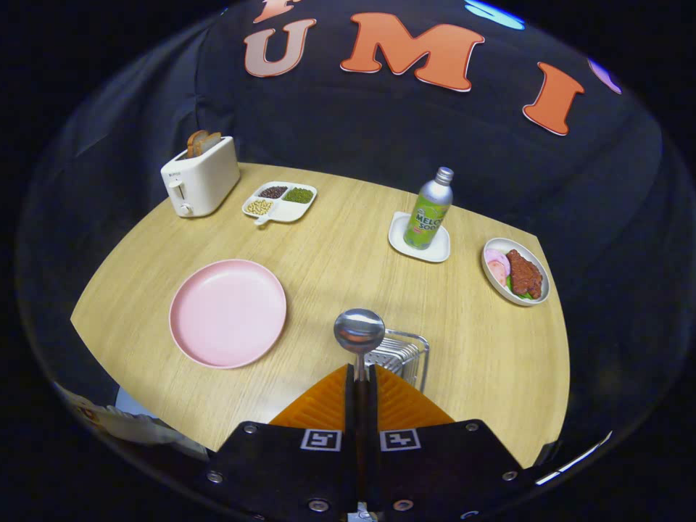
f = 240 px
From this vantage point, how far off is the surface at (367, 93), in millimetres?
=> 495mm
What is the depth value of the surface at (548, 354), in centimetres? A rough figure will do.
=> 31cm
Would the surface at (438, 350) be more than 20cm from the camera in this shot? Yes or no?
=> yes
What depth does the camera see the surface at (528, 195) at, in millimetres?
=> 559mm
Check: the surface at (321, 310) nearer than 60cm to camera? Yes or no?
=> yes
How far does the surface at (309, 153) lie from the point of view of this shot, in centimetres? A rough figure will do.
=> 72cm
